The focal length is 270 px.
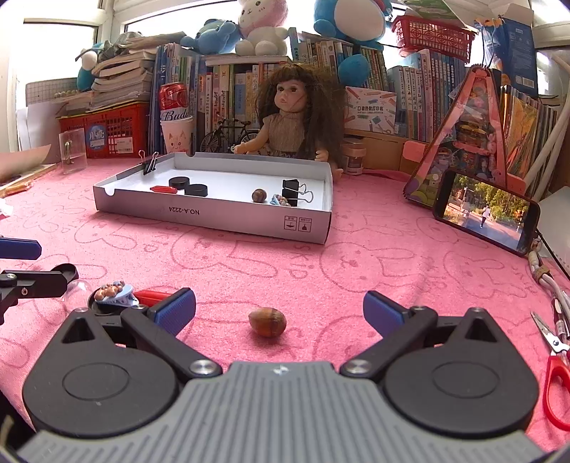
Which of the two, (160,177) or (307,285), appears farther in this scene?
(160,177)

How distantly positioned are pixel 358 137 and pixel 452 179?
26.4 centimetres

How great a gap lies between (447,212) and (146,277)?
38.6 cm

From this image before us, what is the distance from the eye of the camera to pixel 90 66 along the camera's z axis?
0.533 metres

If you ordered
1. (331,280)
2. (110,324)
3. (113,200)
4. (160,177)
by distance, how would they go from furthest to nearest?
(160,177)
(113,200)
(331,280)
(110,324)

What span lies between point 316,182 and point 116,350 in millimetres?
416

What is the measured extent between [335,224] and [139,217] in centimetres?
23.6

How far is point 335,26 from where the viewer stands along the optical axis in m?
0.496

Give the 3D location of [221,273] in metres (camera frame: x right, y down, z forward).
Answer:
(-0.050, 0.038, 0.213)

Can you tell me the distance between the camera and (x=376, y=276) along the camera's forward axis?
0.726ft

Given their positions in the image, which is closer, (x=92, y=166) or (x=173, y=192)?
(x=173, y=192)

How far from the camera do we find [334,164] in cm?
47.8

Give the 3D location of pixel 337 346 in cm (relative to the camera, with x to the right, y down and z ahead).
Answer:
(3.4, 7.4, 15.1)

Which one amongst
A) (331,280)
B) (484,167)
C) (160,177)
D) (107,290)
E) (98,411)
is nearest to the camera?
(98,411)

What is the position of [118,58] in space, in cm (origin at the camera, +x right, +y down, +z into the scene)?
(-44.0, -45.3, 50.2)

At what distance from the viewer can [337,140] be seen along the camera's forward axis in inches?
18.63

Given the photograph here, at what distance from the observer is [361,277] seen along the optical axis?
0.717 feet

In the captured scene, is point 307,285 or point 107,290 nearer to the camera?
point 107,290

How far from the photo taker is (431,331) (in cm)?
7.4

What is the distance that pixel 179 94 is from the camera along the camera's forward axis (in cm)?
50.6

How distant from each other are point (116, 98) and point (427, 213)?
29.84 inches

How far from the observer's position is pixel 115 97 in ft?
1.796

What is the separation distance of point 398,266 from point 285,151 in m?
0.351
